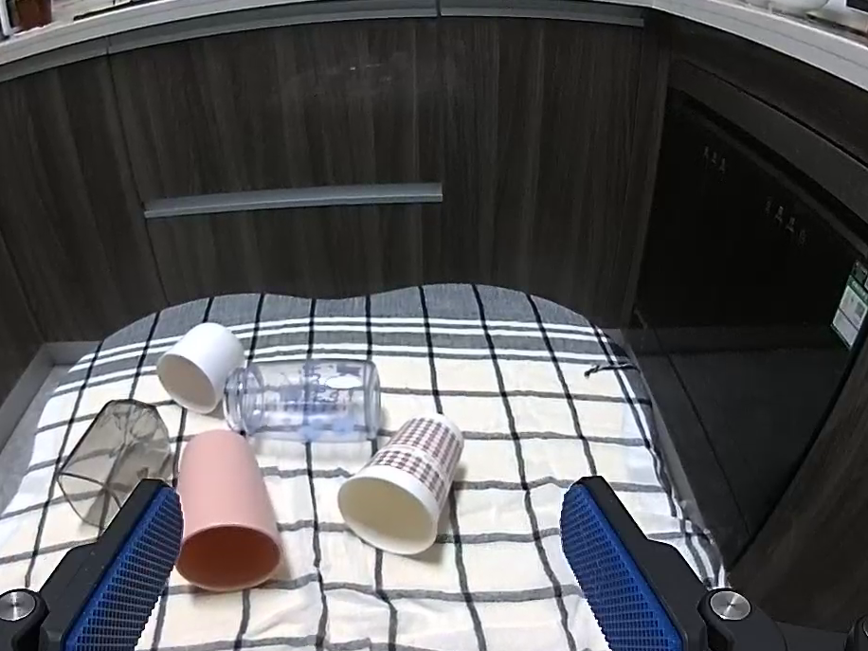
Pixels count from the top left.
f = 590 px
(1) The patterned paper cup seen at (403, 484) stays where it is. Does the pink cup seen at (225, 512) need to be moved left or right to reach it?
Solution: right
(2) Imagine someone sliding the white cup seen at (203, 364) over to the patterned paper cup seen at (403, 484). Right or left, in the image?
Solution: right
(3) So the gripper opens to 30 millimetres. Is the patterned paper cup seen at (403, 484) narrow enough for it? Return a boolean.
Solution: False
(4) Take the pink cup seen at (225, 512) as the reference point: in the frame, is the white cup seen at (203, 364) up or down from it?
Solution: up
